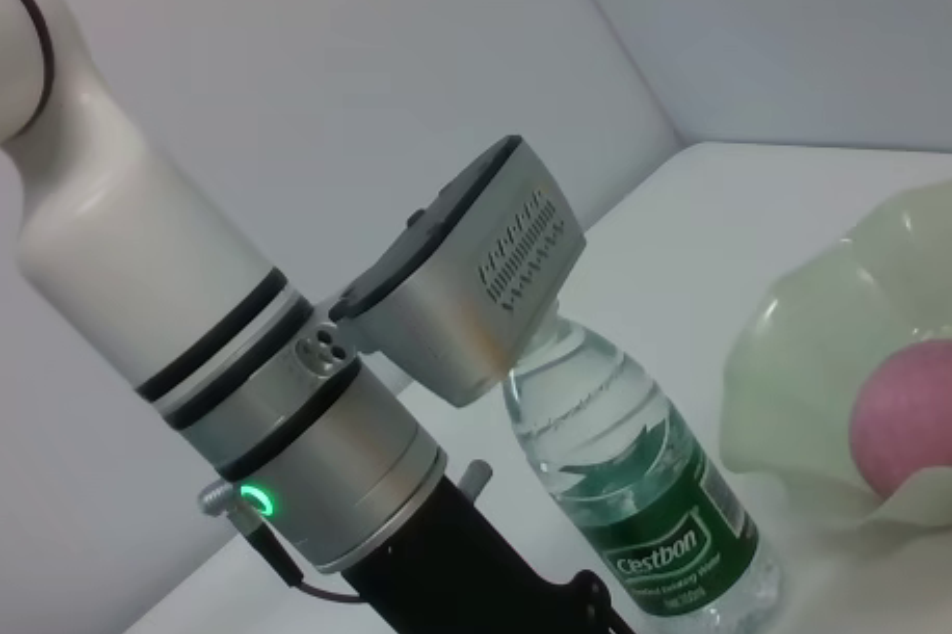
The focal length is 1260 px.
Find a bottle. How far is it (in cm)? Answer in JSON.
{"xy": [610, 445], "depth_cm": 46.7}
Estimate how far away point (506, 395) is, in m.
0.481
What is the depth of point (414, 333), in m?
0.368
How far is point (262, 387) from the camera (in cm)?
37.9
